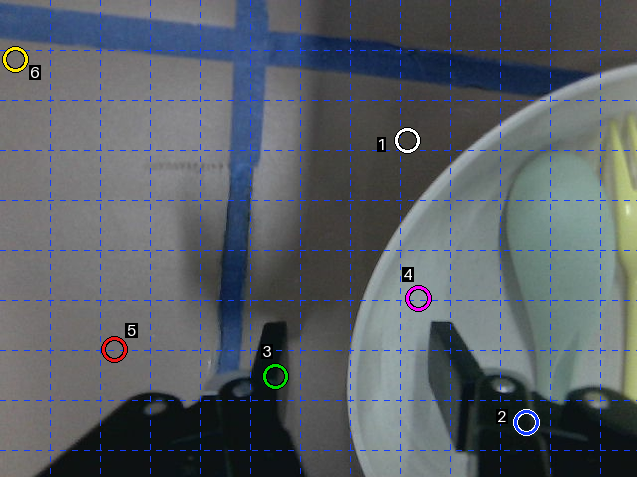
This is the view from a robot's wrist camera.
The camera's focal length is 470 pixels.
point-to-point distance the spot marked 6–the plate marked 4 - 15.2 centimetres
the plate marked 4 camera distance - 16.5 centimetres
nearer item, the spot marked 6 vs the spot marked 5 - The spot marked 6
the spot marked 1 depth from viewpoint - 16.3 centimetres
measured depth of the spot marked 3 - 11.9 centimetres
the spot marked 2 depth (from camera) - 9.4 centimetres
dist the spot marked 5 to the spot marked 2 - 14.5 centimetres
